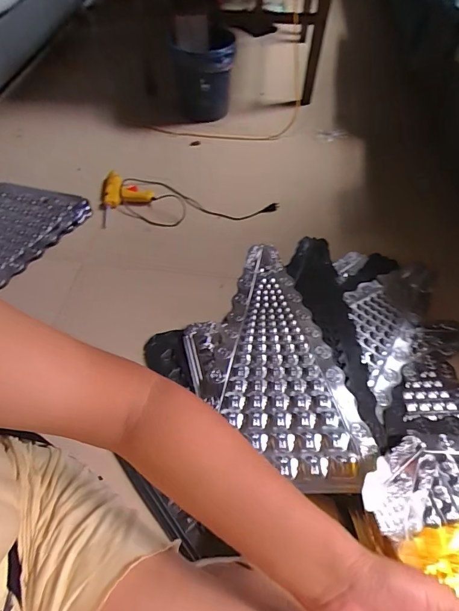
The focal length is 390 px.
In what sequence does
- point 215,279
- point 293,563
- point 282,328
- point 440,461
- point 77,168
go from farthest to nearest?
point 77,168, point 215,279, point 282,328, point 440,461, point 293,563

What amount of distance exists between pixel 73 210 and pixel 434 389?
3.707ft

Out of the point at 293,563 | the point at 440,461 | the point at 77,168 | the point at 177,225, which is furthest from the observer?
the point at 77,168

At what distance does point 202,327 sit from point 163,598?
692 millimetres

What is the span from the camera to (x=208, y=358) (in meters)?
0.918

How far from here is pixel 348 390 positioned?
85.6 centimetres

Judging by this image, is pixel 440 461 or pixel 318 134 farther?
pixel 318 134

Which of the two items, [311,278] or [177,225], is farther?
[177,225]

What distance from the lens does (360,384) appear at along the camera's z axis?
87.6 cm

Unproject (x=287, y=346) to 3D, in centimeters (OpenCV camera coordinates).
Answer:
(13.7, 9.6, 93.1)

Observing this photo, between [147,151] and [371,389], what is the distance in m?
1.165

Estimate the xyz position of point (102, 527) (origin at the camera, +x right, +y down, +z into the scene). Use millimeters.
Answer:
(-121, 211, 374)

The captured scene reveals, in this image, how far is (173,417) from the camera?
338mm

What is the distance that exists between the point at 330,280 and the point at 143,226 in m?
0.606

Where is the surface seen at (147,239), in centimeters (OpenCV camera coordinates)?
(-25.0, -20.2, 119.9)

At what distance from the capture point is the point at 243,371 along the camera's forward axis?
881 millimetres

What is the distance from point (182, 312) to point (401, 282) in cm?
60.7

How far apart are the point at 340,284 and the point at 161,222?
23.11 inches

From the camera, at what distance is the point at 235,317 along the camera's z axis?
1.013 m

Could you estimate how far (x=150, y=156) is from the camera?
4.832ft

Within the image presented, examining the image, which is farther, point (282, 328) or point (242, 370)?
point (282, 328)

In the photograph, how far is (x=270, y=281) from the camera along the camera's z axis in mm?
1098

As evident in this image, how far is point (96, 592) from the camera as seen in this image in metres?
0.324
